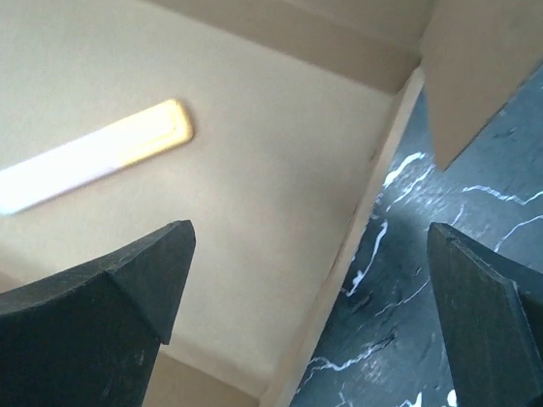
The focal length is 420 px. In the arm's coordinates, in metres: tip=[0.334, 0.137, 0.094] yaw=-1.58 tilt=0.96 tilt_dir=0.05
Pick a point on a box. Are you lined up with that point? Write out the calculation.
Box: at (284, 34)
Going straight down, the gripper lands at: (325, 226)
Offset right in the picture ~ -0.021 m
Offset up in the picture ~ 0.105 m
Picture right, in the arm's axes = (cos(yaw), sin(yaw)) = (cos(-1.58), sin(-1.58)) = (-0.009, -1.000)
Picture up, in the arm's axes = (-sin(yaw), cos(yaw)) = (1.000, -0.009)
Move = offset right * picture right + offset up * picture up = -0.021 * (-0.009, -1.000) + 0.105 * (1.000, -0.009) = (0.105, 0.020) m
Target = tip + move = (0.334, 0.137) + (0.105, 0.020) = (0.439, 0.157) m
Length of the move = sqrt(0.105**2 + 0.020**2) = 0.107 m
Lined up (within 0.02 m)? 0.107 >= 0.02, so no
